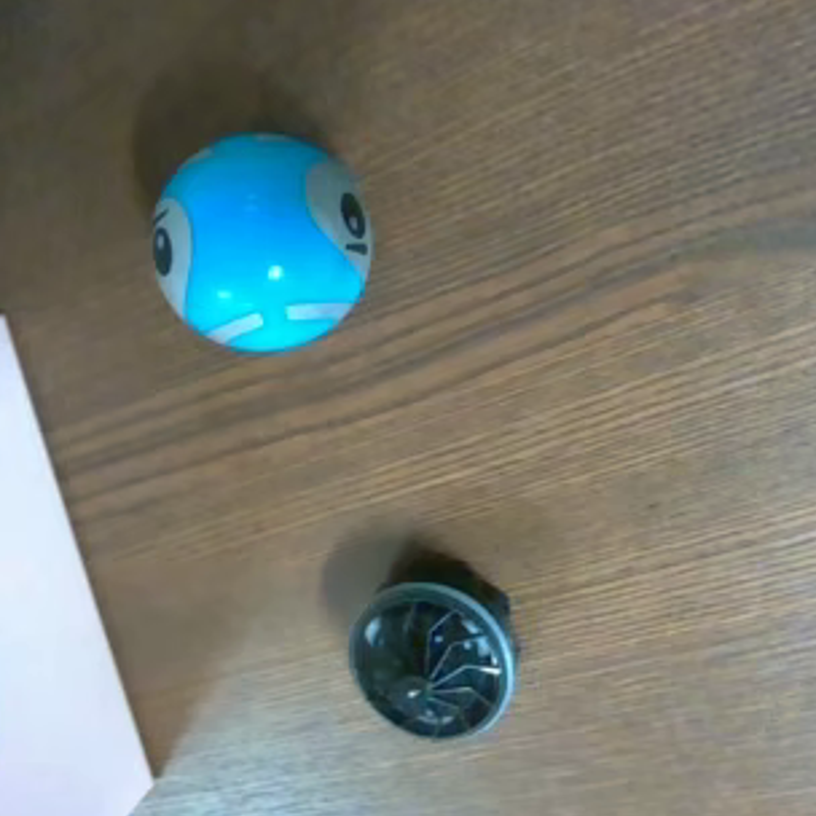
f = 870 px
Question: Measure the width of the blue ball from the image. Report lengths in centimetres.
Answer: 5.8

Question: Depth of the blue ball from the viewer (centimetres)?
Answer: 22.0

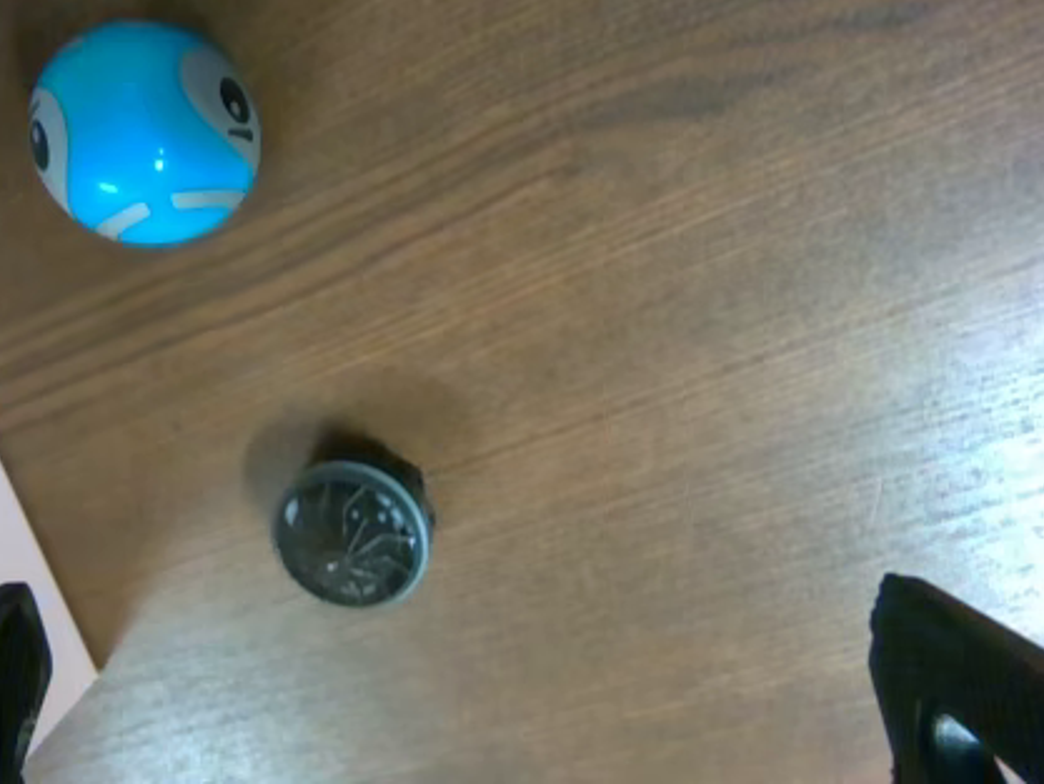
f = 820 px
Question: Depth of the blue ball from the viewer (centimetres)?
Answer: 20.2

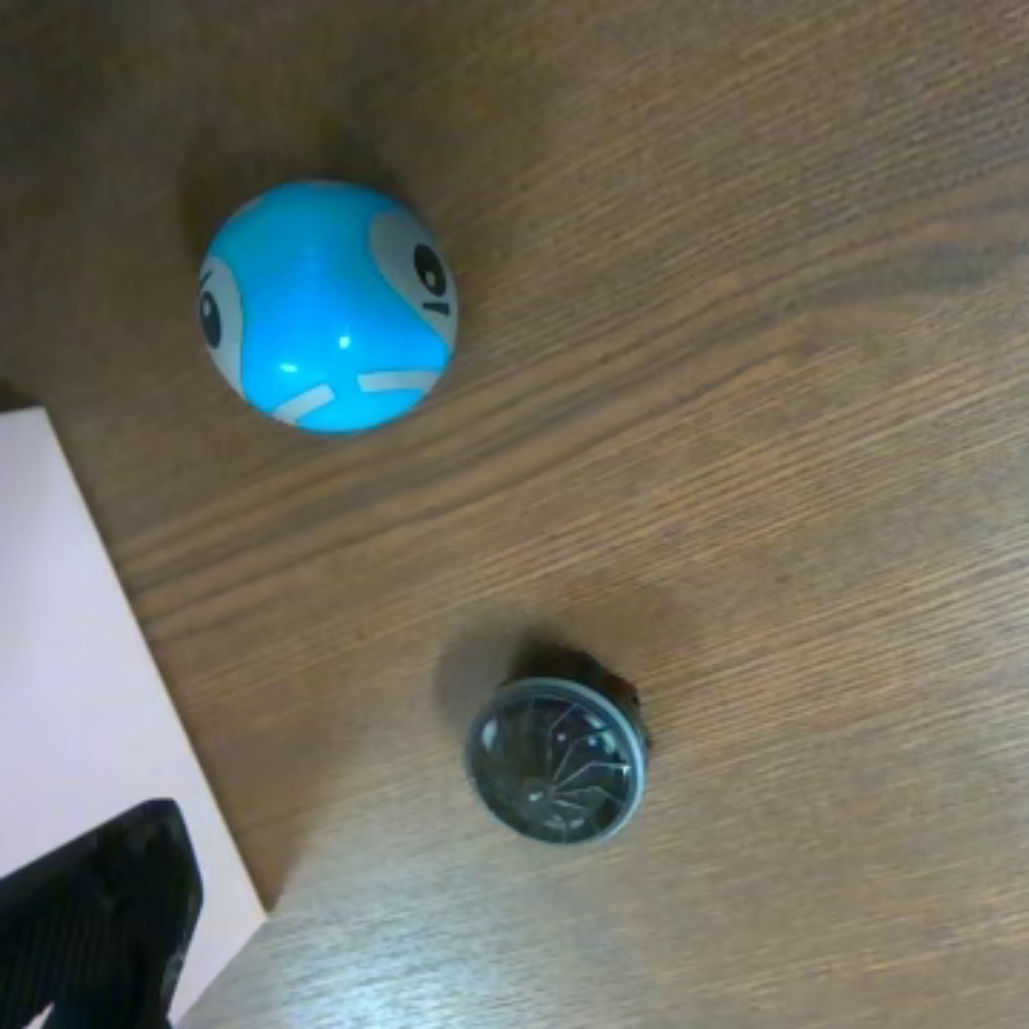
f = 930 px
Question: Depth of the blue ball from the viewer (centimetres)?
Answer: 20.5

